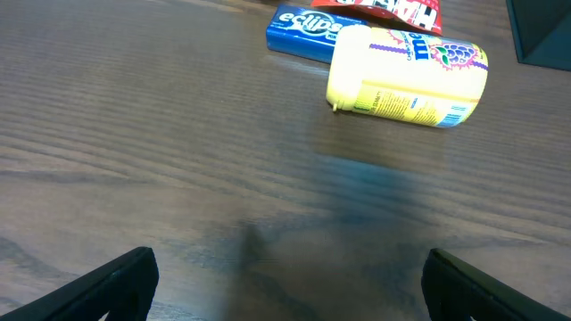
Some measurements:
Direction check: does moving the blue Oreo pack to the yellow bottle mean going left or right in the image?
a: left b: right
Answer: b
Which way should the gripper move sideways to line up with the red packet, left or right?
a: right b: left
Answer: a
Which way in the image, up or down, should the robot move the yellow bottle to put it at the red packet?
a: up b: down
Answer: a
In the direction the gripper is pointing, would moving 0.2 metres take the fingertips beyond the yellow bottle?
a: Yes b: No
Answer: a
